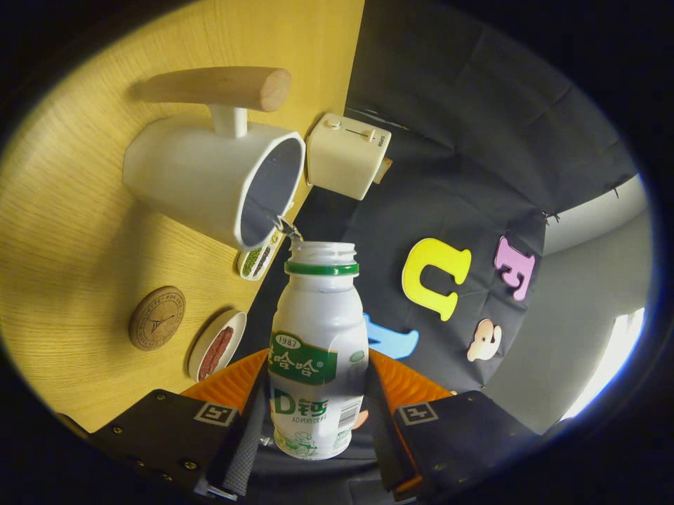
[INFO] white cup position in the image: column 216, row 179
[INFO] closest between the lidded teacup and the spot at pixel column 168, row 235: lidded teacup not visible
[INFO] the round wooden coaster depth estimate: 0.189 meters
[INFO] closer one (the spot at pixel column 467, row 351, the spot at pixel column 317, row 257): the spot at pixel column 317, row 257
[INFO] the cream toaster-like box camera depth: 0.406 meters
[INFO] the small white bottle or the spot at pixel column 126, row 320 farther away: the spot at pixel column 126, row 320
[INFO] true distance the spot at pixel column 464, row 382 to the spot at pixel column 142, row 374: 1.116 meters
